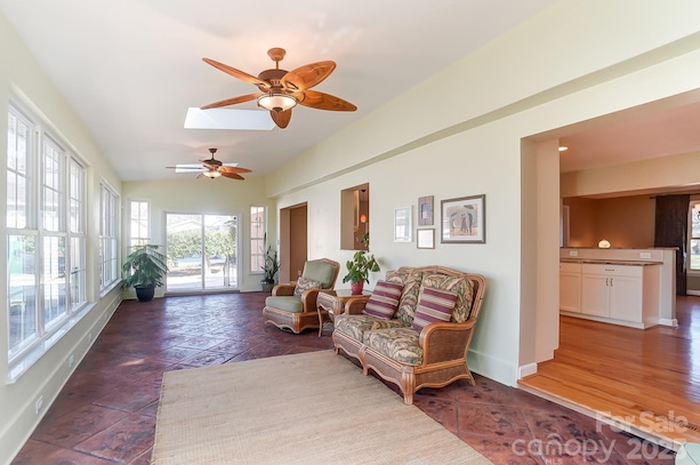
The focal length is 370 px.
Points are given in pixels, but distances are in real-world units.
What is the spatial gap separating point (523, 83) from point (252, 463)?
327cm

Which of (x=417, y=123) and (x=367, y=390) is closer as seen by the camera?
(x=367, y=390)

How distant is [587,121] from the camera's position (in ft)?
8.97

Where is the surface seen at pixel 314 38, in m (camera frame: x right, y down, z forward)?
(-0.28, -1.51, 2.86)

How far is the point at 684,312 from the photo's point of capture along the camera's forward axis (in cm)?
640

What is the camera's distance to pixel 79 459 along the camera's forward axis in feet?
7.20

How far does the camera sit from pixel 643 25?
2193 millimetres

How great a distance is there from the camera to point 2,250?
221cm

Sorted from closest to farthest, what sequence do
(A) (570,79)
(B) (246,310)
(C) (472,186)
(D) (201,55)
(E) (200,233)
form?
(A) (570,79) → (D) (201,55) → (C) (472,186) → (B) (246,310) → (E) (200,233)

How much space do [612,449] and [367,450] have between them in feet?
5.02

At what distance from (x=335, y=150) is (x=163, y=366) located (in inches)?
150

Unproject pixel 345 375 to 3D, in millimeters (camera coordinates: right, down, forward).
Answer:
(-47, 1395, 3561)

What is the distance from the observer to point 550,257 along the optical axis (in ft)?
11.9

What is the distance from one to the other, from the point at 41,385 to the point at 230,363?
1582mm

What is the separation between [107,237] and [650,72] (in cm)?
765

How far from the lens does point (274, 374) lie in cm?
359

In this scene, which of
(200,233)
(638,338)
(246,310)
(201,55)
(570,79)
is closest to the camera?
(570,79)

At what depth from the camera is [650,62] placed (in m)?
2.30

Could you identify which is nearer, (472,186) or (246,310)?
(472,186)

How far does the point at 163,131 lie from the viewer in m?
4.91

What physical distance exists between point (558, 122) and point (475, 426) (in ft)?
7.79

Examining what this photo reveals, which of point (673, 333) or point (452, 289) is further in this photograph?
point (673, 333)

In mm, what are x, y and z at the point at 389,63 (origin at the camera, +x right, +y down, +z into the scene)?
(366, -1555, 3384)
